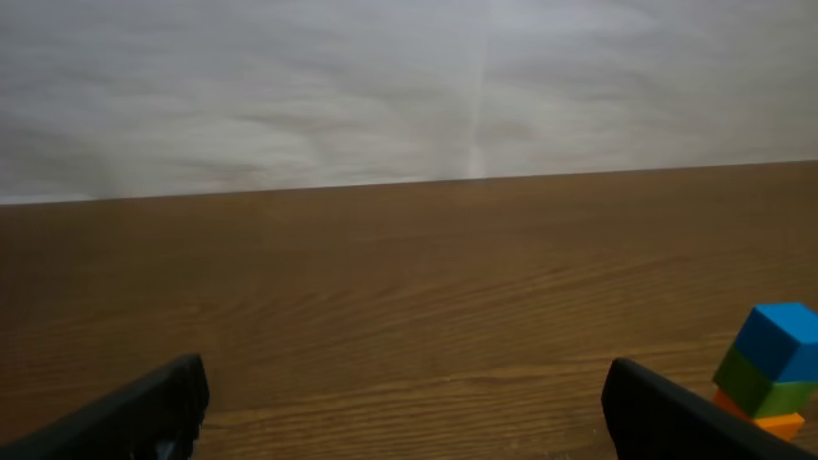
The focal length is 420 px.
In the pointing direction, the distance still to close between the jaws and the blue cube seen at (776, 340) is 0.101 meters.
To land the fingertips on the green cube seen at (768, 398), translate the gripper 0.184 meters to the right, 0.097 meters down and 0.092 meters forward.
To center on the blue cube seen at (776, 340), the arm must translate right.
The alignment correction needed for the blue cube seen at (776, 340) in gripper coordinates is 0.182 meters to the right and 0.066 meters down.
